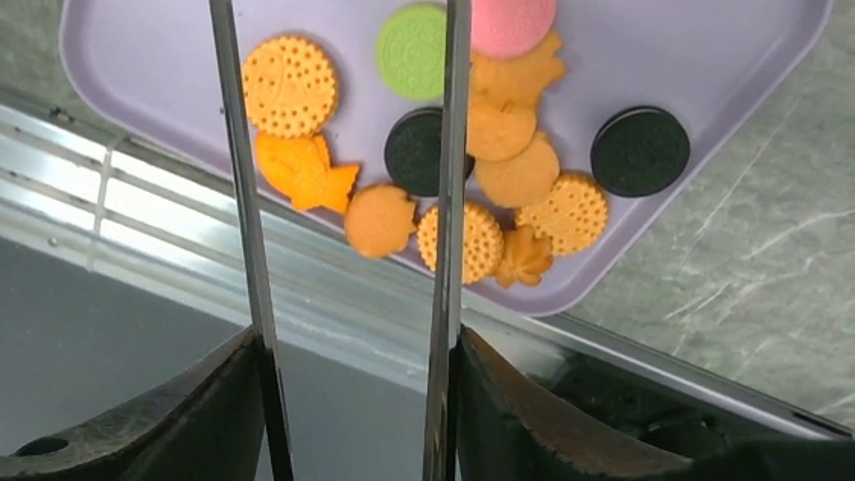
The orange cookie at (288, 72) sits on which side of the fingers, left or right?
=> I'd say left.
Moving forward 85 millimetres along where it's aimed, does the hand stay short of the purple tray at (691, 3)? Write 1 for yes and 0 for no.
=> 1
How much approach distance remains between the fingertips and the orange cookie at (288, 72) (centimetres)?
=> That'd be 16.8 centimetres.
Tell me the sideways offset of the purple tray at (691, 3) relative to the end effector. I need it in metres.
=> Roughly 0.143 metres to the right for the purple tray at (691, 3).
